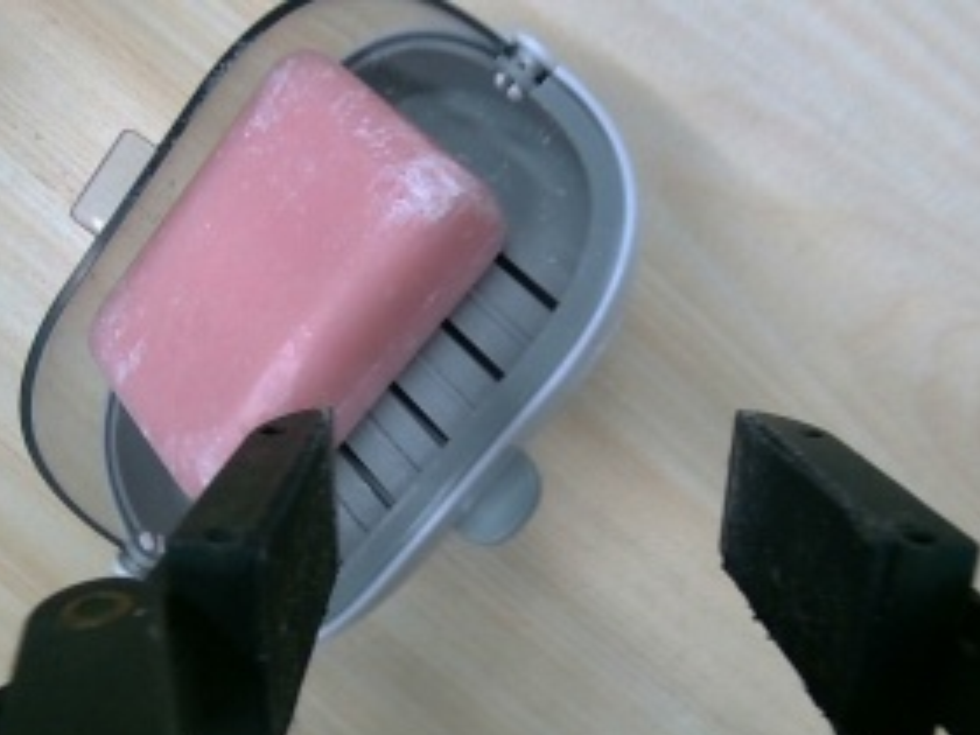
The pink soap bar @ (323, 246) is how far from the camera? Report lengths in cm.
About 14.2cm
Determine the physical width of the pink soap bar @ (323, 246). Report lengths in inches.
About 2.2in
